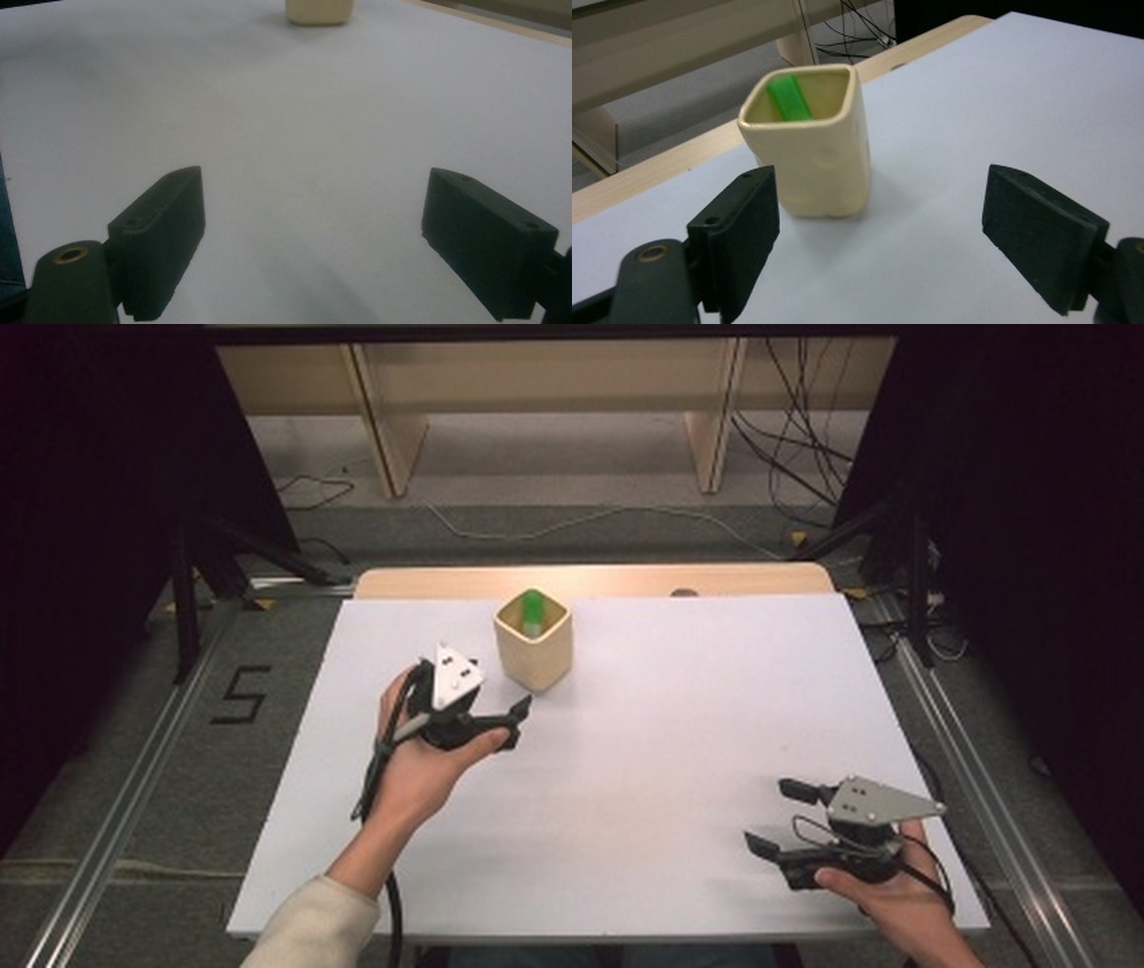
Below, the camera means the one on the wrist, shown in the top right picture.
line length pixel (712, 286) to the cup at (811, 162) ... 15.0 centimetres.
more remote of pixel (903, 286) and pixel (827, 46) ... Pixel (827, 46).
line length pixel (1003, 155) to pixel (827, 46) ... 218.1 centimetres.
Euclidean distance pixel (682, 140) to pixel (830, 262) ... 170.8 centimetres.
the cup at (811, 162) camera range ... 21.6 centimetres.
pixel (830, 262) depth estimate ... 24.7 centimetres.
